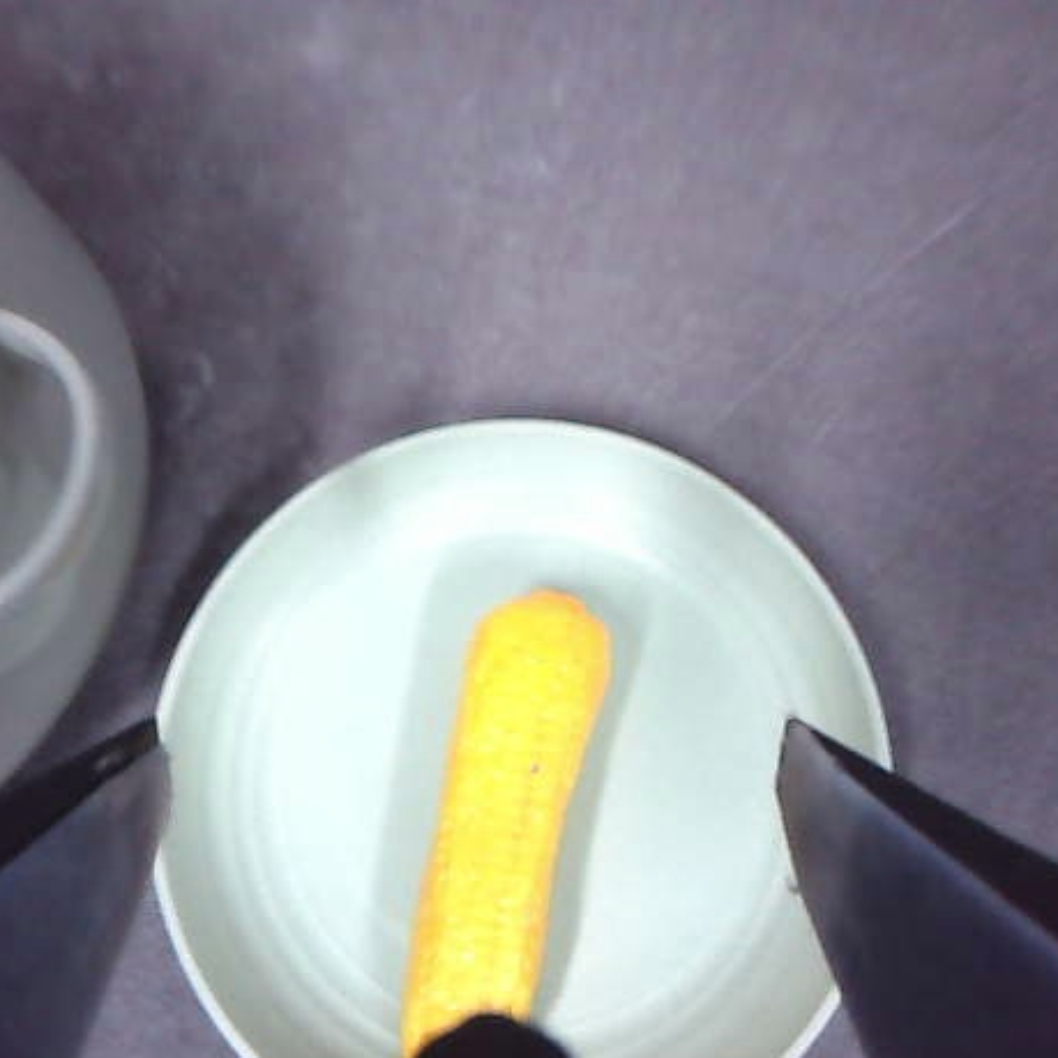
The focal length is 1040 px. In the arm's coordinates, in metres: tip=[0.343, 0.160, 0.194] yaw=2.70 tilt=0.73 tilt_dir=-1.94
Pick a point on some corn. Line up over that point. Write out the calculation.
Corn: pixel (503, 851)
Spot straight below the gripper: (500, 835)
Error right in the picture ≈ 0.001 m
Error up in the picture ≈ -0.004 m
Picture right, in the arm's axes = (cos(yaw), sin(yaw)) = (cos(2.70), sin(2.70)) = (-0.904, 0.427)
Picture up, in the arm's axes = (-sin(yaw), cos(yaw)) = (-0.427, -0.904)
Move = error right × picture right + error up × picture up = 0.001 × (-0.904, 0.427) + (-0.004) × (-0.427, -0.904) = (0.001, 0.004) m
Target = tip + move = (0.343, 0.160) + (0.001, 0.004) = (0.344, 0.164) m
Distance to move = √(0.001² + 0.004²) = 0.004 m
Already lined up (within 0.02 m)? 0.004 < 0.02, so yes
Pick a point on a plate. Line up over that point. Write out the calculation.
Plate: pixel (298, 690)
Spot straight below the gripper: (500, 835)
Error right in the picture ≈ -0.062 m
Error up in the picture ≈ 0.045 m
Picture right, in the arm's axes = (cos(yaw), sin(yaw)) = (cos(2.70), sin(2.70)) = (-0.904, 0.427)
Picture up, in the arm's axes = (-sin(yaw), cos(yaw)) = (-0.427, -0.904)
Move = error right × picture right + error up × picture up = -0.062 × (-0.904, 0.427) + 0.045 × (-0.427, -0.904) = (0.037, -0.067) m
Target = tip + move = (0.343, 0.160) + (0.037, -0.067) = (0.380, 0.093) m
Distance to move = √(0.037² + (-0.067)²) = 0.077 m
Already lined up (within 0.02 m)? 0.077 ≥ 0.02, so no
